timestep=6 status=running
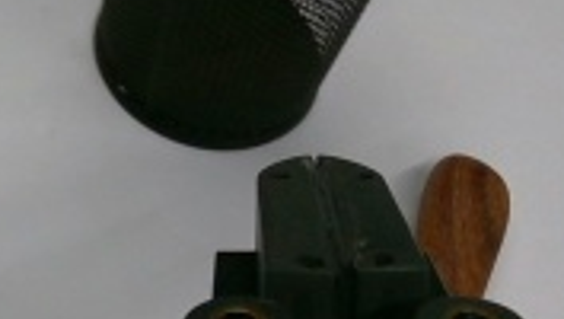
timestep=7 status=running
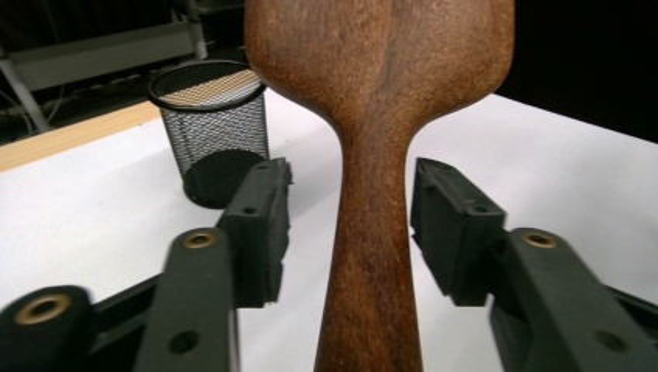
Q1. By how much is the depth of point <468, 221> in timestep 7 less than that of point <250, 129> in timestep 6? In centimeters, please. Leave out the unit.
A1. 16.1

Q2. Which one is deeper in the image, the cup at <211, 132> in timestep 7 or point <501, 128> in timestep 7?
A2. point <501, 128> in timestep 7

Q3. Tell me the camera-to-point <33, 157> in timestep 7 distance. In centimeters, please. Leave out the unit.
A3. 37.1

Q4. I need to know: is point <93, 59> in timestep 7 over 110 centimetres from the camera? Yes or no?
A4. Yes.

